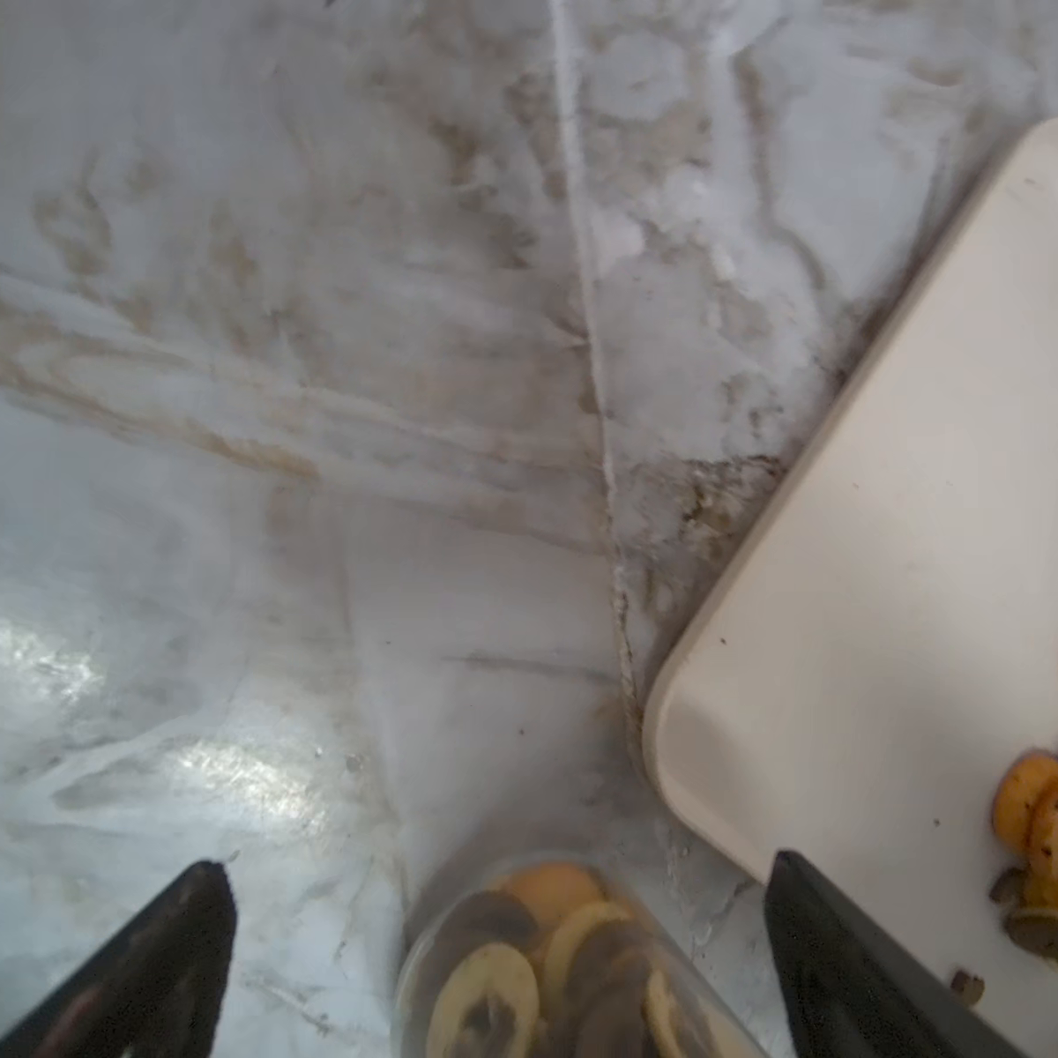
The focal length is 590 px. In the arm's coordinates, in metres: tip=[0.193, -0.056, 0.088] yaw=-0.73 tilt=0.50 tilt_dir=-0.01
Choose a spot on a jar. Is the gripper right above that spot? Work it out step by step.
Jar: at (544, 972)
Going straight down, the gripper lands at: (398, 707)
Gap right in the picture ~ 0.023 m
Gap up in the picture ~ -0.049 m
Picture right, in the arm's axes = (cos(yaw), sin(yaw)) = (cos(-0.73), sin(-0.73)) = (0.745, -0.667)
Picture up, in the arm's axes = (-sin(yaw), cos(yaw)) = (0.667, 0.745)
Move = gap right * picture right + gap up * picture up = 0.023 * (0.745, -0.667) + (-0.049) * (0.667, 0.745) = (-0.016, -0.052) m
Goal = tip + move = (0.193, -0.056) + (-0.016, -0.052) = (0.177, -0.108) m
Length of the move = sqrt((-0.016)**2 + (-0.052)**2) = 0.054 m
Lined up (within 0.02 m)? 0.054 >= 0.02, so no
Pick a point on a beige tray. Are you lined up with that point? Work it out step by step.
Beige tray: at (1009, 482)
Going straight down, the gripper lands at: (398, 707)
Gap right in the picture ~ 0.246 m
Gap up in the picture ~ 0.054 m
Picture right, in the arm's axes = (cos(yaw), sin(yaw)) = (cos(-0.73), sin(-0.73)) = (0.745, -0.667)
Picture up, in the arm's axes = (-sin(yaw), cos(yaw)) = (0.667, 0.745)
Move = gap right * picture right + gap up * picture up = 0.246 * (0.745, -0.667) + 0.054 * (0.667, 0.745) = (0.219, -0.124) m
Goal = tip + move = (0.193, -0.056) + (0.219, -0.124) = (0.412, -0.180) m
Length of the move = sqrt(0.219**2 + (-0.124)**2) = 0.252 m
Lined up (within 0.02 m)? 0.252 >= 0.02, so no
